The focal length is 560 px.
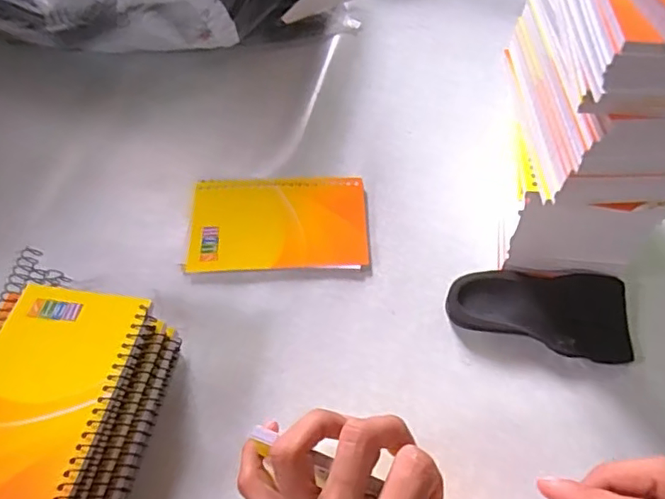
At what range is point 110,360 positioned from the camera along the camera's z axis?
1.046ft

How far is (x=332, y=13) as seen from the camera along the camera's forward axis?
552 millimetres

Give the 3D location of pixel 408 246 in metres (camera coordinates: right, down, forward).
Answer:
(0.058, -0.002, 0.419)

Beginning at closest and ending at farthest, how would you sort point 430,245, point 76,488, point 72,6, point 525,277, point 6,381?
1. point 76,488
2. point 6,381
3. point 525,277
4. point 430,245
5. point 72,6

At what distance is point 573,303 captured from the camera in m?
0.37

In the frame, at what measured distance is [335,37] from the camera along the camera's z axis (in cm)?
54.6

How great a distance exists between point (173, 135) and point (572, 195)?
0.33 meters

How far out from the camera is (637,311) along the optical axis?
37.3 cm

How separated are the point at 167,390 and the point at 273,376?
6.7 centimetres

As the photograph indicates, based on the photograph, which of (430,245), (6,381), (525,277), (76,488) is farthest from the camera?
(430,245)

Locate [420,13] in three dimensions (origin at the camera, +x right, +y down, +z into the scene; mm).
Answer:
(90, -241, 566)

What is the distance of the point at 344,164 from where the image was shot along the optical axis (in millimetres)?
465

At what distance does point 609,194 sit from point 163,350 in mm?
286

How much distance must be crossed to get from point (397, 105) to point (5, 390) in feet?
1.19

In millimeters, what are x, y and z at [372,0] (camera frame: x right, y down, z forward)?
(42, -255, 569)

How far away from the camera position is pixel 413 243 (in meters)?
0.42

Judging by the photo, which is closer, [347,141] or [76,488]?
[76,488]

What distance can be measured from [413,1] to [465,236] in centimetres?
29.2

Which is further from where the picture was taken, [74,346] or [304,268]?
[304,268]

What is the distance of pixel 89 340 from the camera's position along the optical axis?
1.069 feet

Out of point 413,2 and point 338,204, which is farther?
point 413,2

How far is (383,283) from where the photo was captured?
402mm

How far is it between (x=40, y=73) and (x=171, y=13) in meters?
0.13
